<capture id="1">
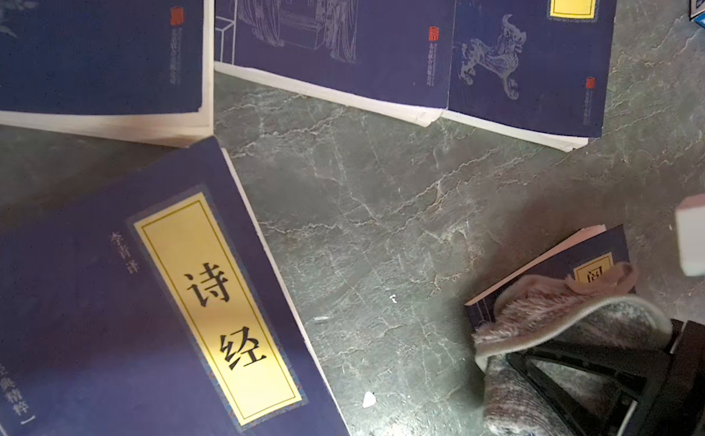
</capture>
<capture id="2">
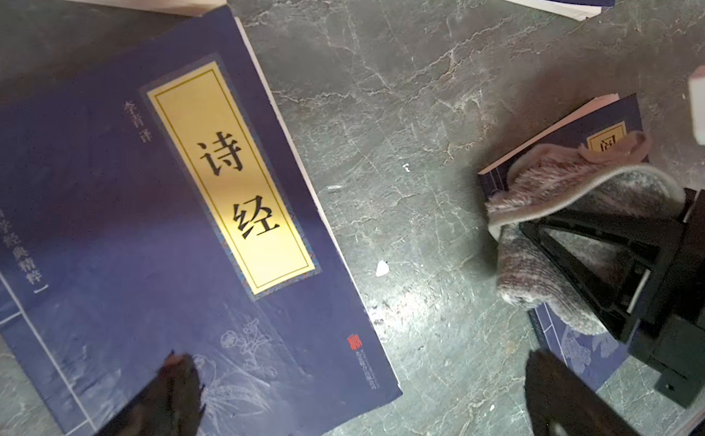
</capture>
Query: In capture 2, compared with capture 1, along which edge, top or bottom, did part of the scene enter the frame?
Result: bottom
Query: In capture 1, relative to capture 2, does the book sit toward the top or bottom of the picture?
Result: bottom
